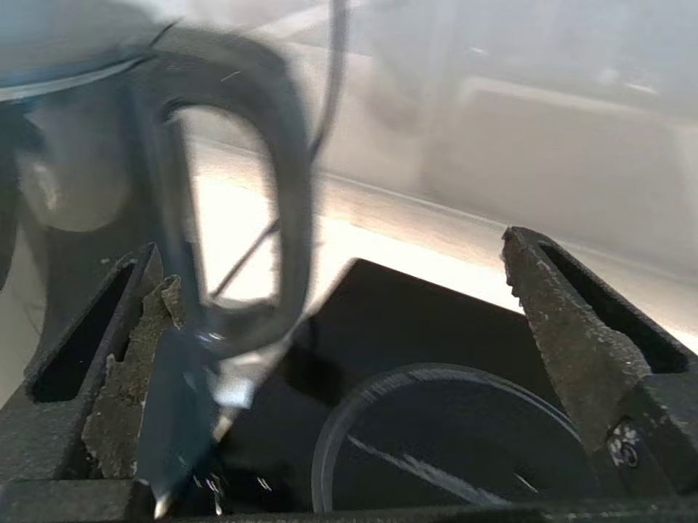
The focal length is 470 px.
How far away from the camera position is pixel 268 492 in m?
0.256

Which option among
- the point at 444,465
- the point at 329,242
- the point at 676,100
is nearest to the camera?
the point at 444,465

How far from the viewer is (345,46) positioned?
412 millimetres

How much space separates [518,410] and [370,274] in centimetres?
16.0

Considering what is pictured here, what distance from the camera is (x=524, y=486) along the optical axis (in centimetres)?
27.8

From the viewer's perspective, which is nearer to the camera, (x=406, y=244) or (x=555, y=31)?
(x=555, y=31)

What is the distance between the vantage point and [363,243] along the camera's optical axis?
0.453 m

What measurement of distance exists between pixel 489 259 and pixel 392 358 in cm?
15.1

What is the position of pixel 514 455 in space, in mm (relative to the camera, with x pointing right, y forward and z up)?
(100, 293, -119)

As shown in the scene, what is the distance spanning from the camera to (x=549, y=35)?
0.348 m

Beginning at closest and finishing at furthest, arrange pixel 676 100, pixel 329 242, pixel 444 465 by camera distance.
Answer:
pixel 444 465 → pixel 676 100 → pixel 329 242

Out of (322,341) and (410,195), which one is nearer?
(322,341)

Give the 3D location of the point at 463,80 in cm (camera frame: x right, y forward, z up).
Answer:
(9.2, 38.9, 14.8)

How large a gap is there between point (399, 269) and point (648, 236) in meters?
0.200

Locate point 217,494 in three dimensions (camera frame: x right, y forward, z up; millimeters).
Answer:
(-73, 251, -130)

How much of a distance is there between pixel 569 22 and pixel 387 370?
0.276 m

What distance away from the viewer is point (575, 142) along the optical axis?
0.380m

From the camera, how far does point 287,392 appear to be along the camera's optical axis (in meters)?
0.308

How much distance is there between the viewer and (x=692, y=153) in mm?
353

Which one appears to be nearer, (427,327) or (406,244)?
(427,327)

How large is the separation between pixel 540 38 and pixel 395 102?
0.401 feet

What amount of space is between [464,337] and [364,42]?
261 millimetres

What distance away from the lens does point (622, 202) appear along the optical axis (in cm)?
39.0
